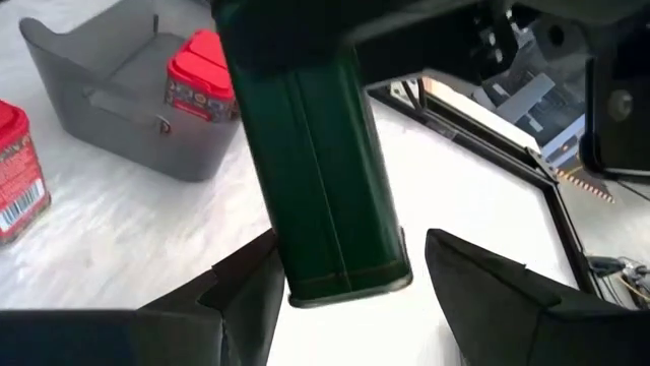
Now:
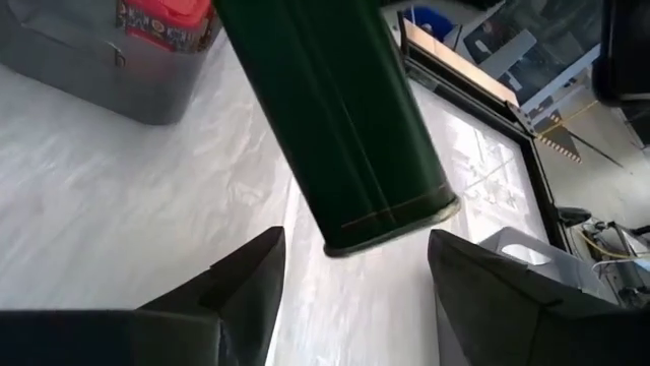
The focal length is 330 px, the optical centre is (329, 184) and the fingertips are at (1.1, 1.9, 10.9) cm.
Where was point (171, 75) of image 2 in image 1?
[208, 139]
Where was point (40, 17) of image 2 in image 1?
[99, 92]
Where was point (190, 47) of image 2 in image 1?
[226, 115]
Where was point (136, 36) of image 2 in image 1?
[181, 107]
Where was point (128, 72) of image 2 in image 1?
[172, 138]
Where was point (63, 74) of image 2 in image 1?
[116, 139]
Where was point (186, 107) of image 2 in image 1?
[219, 166]
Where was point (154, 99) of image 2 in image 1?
[192, 159]
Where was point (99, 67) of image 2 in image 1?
[147, 135]
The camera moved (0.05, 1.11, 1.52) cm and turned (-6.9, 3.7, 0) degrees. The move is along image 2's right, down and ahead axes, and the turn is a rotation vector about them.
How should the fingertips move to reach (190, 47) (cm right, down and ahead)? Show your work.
In image 1: (226, 115)
Lens distortion: small, but the point shifts too little to triangulate reliably
Depth: about 21.7 cm
Right of the camera: about -9.3 cm
Down from the camera: about -9.1 cm
Offset = (right, down, depth) - fingertips = (-9.3, -9.1, 21.7) - (1.1, 1.9, 10.9) = (-10.4, -11.0, 10.8) cm
Between the fingers? no
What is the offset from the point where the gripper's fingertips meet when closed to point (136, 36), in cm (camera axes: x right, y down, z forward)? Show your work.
In image 1: (181, 107)
Lens distortion: small, but the point shifts too little to triangulate reliably
Depth: about 20.2 cm
Right of the camera: about -12.0 cm
Down from the camera: about -9.2 cm
Offset = (right, down, depth) - fingertips = (-12.0, -9.2, 20.2) - (1.1, 1.9, 10.9) = (-13.1, -11.1, 9.3) cm
Between the fingers? no
